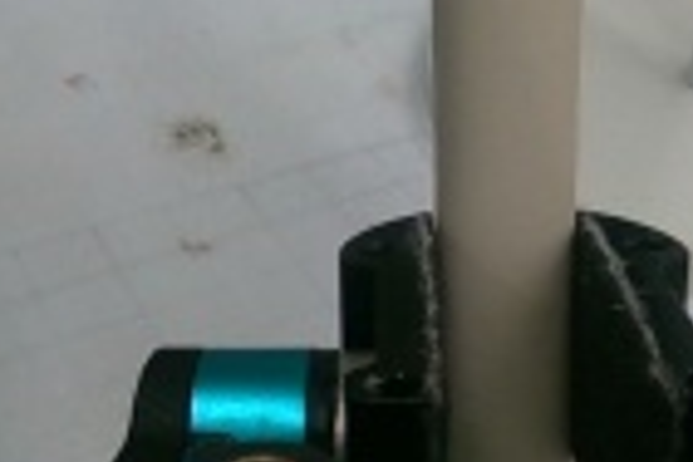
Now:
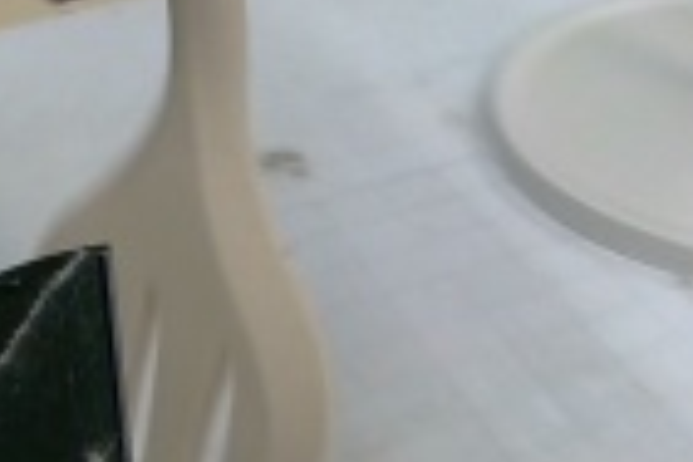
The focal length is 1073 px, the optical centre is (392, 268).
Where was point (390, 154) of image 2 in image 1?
[317, 129]
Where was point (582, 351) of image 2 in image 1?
hidden
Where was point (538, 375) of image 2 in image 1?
hidden
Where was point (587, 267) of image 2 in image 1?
hidden
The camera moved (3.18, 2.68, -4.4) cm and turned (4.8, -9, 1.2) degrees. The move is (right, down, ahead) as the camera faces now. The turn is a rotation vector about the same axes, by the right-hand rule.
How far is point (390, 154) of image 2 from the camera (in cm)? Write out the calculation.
Match in image 1: (317, 129)
Lens distortion: small
With the camera's turn undone = (317, 129) rotated by (-4.8, 9, -1.2) degrees = (484, 220)
Disparity in x = 484 - 390 = 94 px
Pixels from centre = 484 - 392 = 92 px
Depth = (focal length * move right - pixels from centre * move ahead) / disparity = (1073 * 3.18 - 92 * (-4.4)) / 94 = (3412.14 - (-404.8)) / 94 = 3816.94 / 94 = 40.6 cm
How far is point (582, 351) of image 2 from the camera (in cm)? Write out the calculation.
Match in image 1: hidden, so can't triangulate
Estimated depth ~ 32.0 cm
